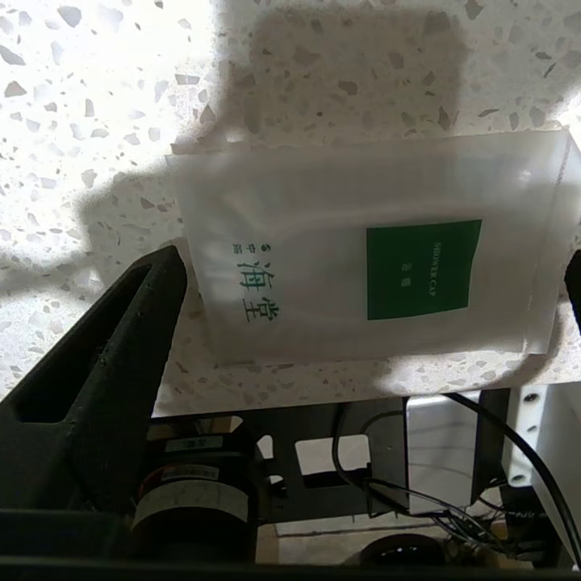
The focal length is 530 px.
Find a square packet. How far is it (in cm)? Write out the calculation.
Position in the image: (382, 257)
Edge pixels: (193, 265), (572, 239)
Size in the image = sqrt((572 - 193)**2 + (265 - 239)**2) = 380 px
Actual size ~ 9.8 cm
Depth = focal length * actual size / size in the image = 530 * 9.8 / 380 = 13.7 cm
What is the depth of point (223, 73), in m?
0.112
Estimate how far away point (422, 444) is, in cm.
38.6
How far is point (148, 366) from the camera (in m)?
0.112
